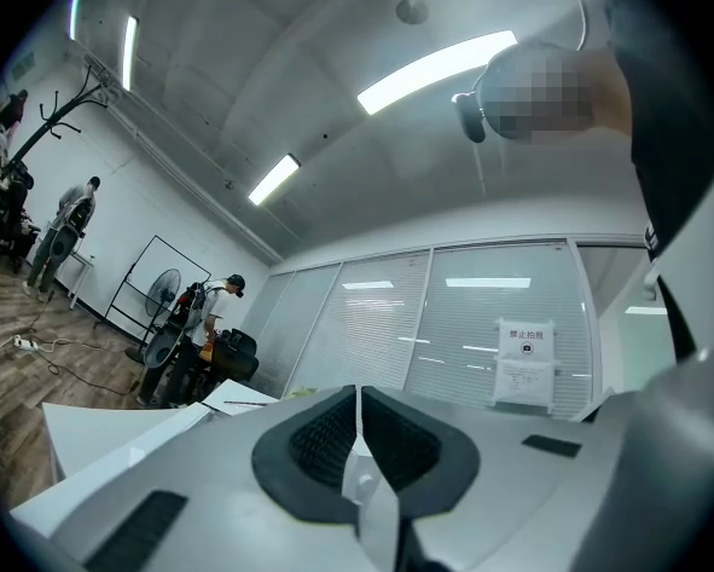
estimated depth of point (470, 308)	1.14 m
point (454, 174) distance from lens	2.03 m
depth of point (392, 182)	2.48 m
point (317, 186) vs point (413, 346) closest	Point (413, 346)
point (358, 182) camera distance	2.68 m
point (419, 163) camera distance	2.11 m
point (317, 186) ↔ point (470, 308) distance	3.08 m
